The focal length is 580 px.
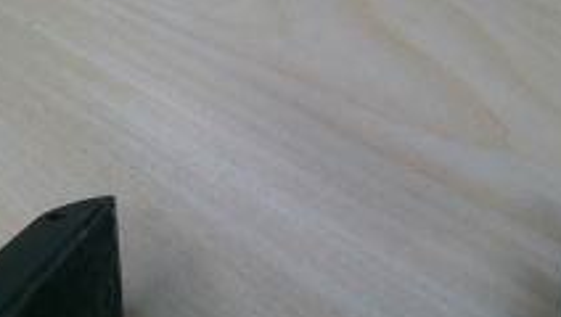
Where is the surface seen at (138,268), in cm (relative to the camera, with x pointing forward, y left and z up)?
(10.7, 2.7, -2.1)

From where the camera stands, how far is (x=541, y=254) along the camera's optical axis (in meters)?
0.107

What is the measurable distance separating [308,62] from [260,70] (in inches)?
0.44

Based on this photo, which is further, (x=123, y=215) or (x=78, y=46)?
(x=78, y=46)

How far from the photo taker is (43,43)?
5.41 inches

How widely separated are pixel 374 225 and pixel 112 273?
5.0 cm

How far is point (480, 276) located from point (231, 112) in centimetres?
6.1

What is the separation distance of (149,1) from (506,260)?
10.2 centimetres

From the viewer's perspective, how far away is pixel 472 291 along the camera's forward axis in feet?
0.340

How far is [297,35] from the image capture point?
13.7 cm

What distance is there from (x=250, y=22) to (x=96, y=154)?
48 millimetres

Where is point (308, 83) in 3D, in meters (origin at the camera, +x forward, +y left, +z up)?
(0.130, -0.006, 0.017)

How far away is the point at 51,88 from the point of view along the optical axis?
0.130m

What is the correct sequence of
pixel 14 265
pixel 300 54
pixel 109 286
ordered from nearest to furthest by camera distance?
1. pixel 14 265
2. pixel 109 286
3. pixel 300 54

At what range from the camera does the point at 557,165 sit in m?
0.117

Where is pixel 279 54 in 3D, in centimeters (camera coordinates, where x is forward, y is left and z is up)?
(13.4, 0.0, 2.4)

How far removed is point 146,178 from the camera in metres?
0.118

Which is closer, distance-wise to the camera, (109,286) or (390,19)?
(109,286)

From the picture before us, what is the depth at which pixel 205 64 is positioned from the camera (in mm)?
133

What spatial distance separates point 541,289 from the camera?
0.104 metres

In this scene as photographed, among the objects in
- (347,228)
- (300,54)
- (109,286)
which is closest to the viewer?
(109,286)

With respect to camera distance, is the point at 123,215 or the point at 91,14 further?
the point at 91,14
